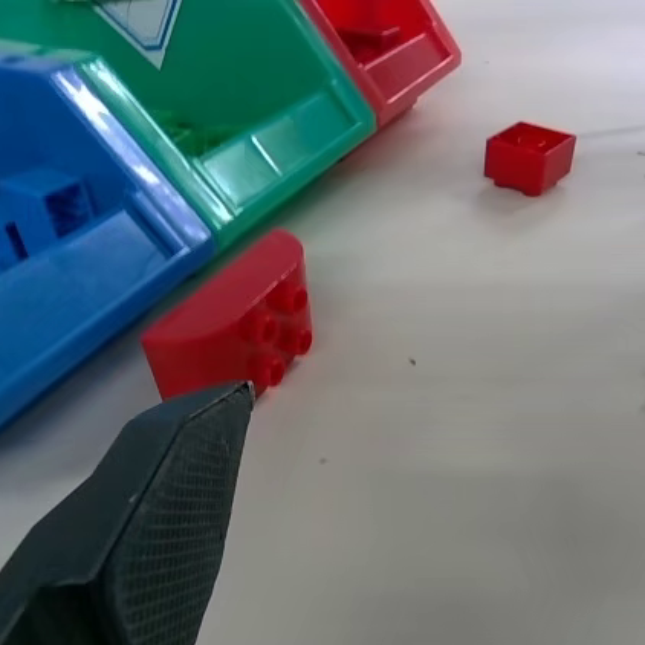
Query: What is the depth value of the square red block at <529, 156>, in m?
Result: Looks like 0.272 m.
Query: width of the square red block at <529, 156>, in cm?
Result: 4.0 cm
